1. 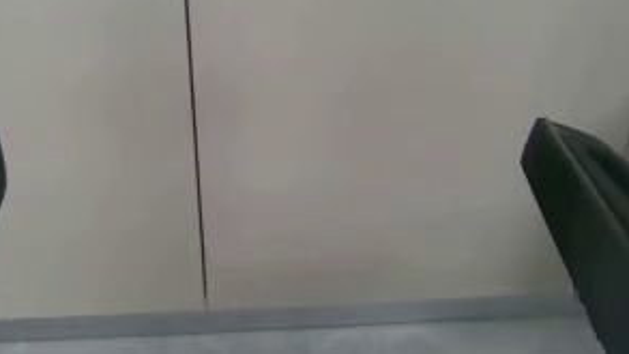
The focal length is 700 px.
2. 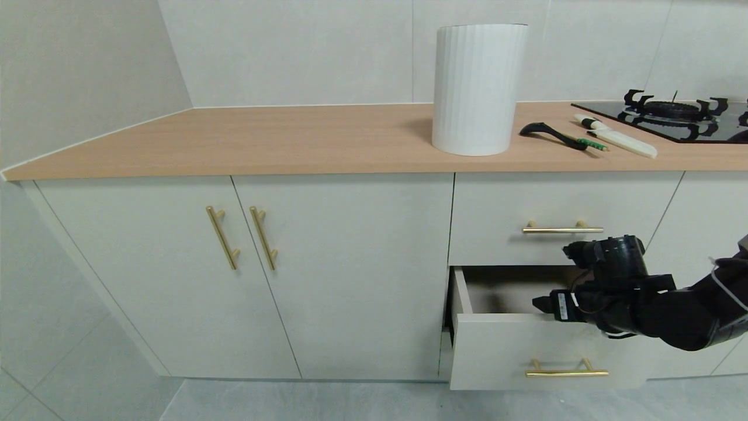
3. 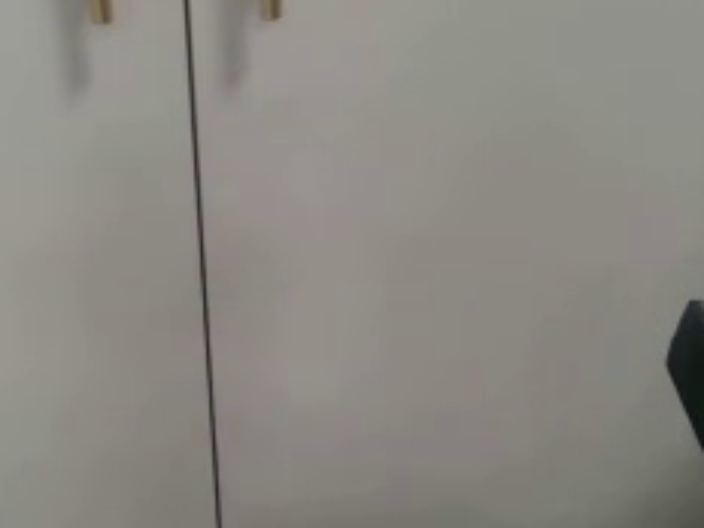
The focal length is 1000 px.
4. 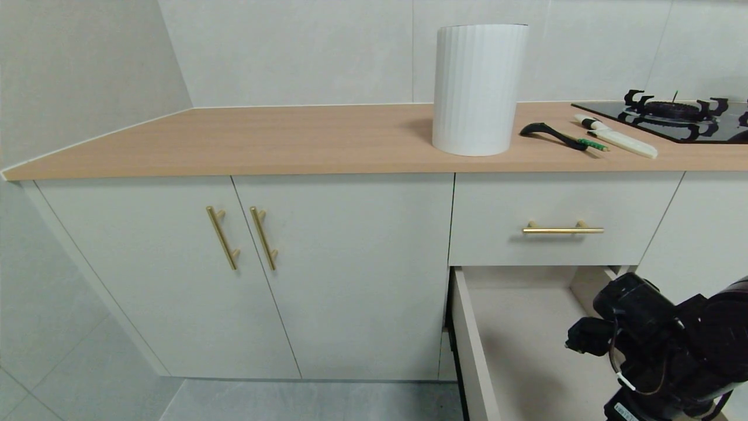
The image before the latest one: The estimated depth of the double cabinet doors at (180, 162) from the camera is 55.3 centimetres.
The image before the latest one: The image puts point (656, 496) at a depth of 75.5 centimetres.
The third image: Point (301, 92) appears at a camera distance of 54.2 centimetres.
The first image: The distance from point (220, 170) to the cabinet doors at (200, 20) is 15.4 centimetres.
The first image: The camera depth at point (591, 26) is 60.5 centimetres.
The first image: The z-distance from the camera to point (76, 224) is 65.6 centimetres.
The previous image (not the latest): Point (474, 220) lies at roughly 60.2 centimetres from the camera.
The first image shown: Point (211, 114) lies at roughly 60.3 centimetres from the camera.
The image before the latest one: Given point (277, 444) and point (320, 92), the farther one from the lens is point (277, 444).
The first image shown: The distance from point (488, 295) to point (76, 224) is 46.1 centimetres.
